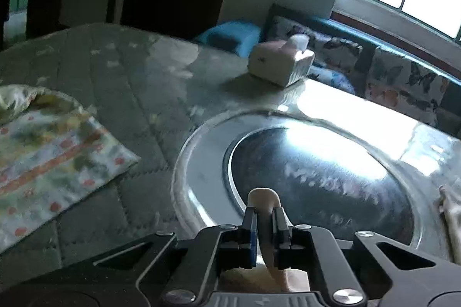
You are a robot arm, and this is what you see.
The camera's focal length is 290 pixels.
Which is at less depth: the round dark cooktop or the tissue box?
round dark cooktop

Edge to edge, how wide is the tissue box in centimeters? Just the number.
6.7

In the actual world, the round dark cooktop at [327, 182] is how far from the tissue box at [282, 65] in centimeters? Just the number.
25.6

